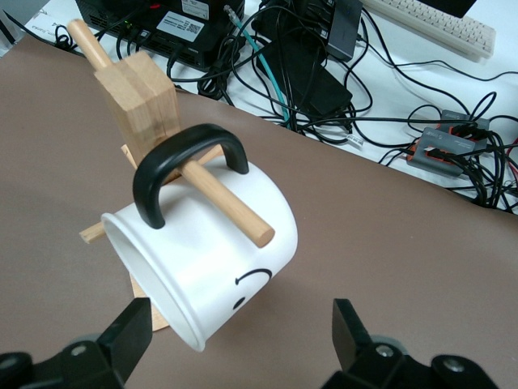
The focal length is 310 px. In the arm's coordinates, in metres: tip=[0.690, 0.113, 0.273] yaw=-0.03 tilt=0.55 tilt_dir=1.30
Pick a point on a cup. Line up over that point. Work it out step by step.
Cup: at (213, 263)
Spot straight below the gripper: (225, 334)
Error right in the picture ≈ -0.016 m
Error up in the picture ≈ 0.024 m
Picture right, in the arm's axes = (cos(yaw), sin(yaw)) = (cos(-0.03), sin(-0.03)) = (1.000, -0.030)
Picture up, in the arm's axes = (-sin(yaw), cos(yaw)) = (0.030, 1.000)
Move = error right × picture right + error up × picture up = -0.016 × (1.000, -0.030) + 0.024 × (0.030, 1.000) = (-0.015, 0.024) m
Goal = tip + move = (0.690, 0.113) + (-0.015, 0.024) = (0.675, 0.137) m
Length of the move = √((-0.015)² + 0.024²) = 0.028 m
Already lined up (within 0.02 m)? 0.028 ≥ 0.02, so no
